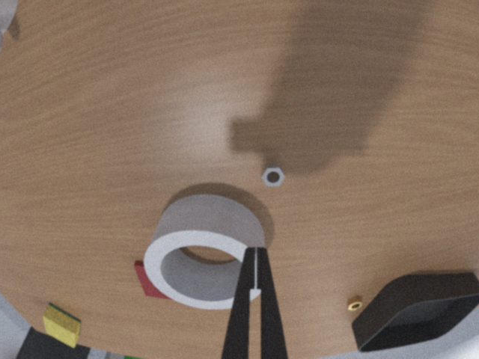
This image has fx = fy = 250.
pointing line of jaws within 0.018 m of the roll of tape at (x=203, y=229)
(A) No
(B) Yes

A

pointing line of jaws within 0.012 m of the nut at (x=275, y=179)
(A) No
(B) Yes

A

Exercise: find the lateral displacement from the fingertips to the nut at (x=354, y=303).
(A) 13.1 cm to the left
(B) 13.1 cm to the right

B

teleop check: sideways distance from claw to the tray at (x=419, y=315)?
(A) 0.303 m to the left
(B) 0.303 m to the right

B

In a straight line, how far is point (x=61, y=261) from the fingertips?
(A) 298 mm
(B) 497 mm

A

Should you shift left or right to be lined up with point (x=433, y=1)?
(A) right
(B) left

A

